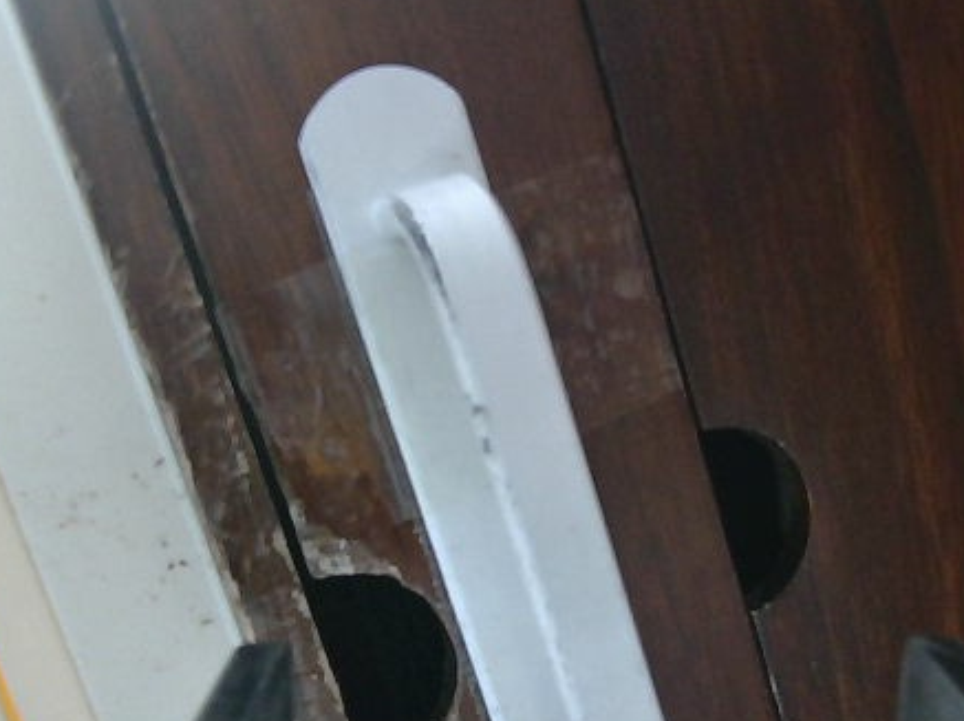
> how far to the handle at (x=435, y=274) from gripper tips in each direction
2.4 centimetres left, 5.7 centimetres up, 0.2 centimetres forward
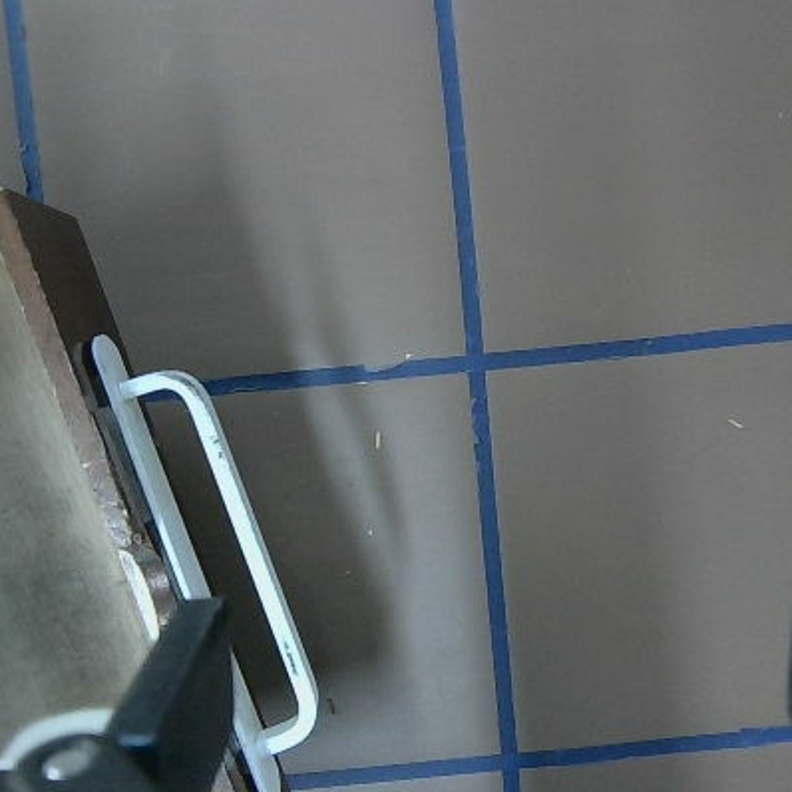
> how far to the handle from gripper tips in each direction
9.3 centimetres left, 15.5 centimetres down, 20.5 centimetres forward
